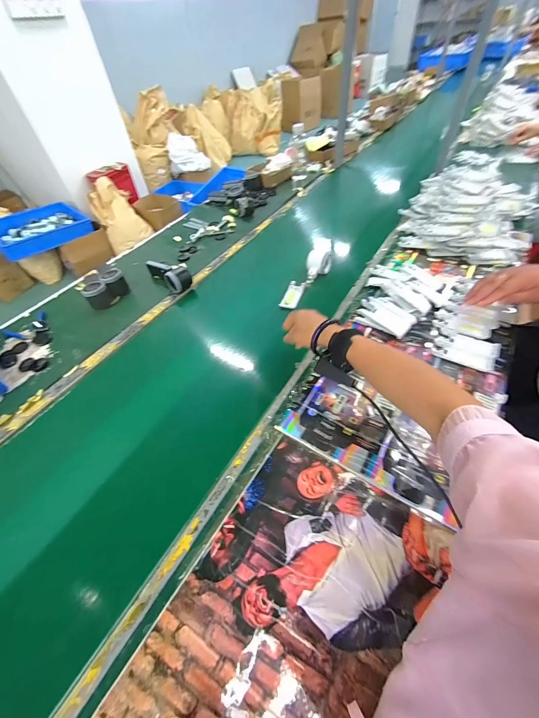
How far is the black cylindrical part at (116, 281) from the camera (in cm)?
77.9
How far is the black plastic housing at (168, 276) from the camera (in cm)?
80.9
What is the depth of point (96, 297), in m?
0.731
